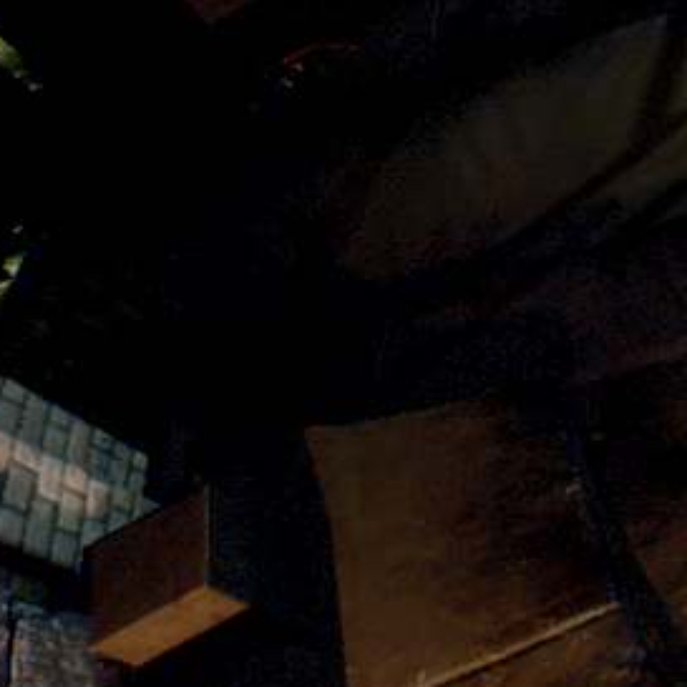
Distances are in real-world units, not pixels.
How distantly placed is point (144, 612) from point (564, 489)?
47.9 inches

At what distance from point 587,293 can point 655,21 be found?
163 centimetres

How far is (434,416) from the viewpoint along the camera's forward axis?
9.01 feet

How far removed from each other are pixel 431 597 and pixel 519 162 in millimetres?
2147

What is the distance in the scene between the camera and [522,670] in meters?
2.12

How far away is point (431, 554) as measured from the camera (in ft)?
8.03

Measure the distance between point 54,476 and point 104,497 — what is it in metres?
0.20

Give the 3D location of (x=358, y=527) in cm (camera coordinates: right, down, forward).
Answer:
(6, 59, 262)

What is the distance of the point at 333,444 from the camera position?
2.85m

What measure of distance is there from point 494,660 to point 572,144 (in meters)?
2.31

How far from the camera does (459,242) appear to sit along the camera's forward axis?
12.0ft

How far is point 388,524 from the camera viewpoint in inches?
102

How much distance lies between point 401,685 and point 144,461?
1.38 meters

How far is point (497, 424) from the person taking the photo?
2.59 metres

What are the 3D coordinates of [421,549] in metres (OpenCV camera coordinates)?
(0.25, 0.63, 2.47)

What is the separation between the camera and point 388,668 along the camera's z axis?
7.56 feet

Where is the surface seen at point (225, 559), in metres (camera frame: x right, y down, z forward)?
(-0.31, 0.59, 2.25)

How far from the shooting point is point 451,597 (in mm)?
2337
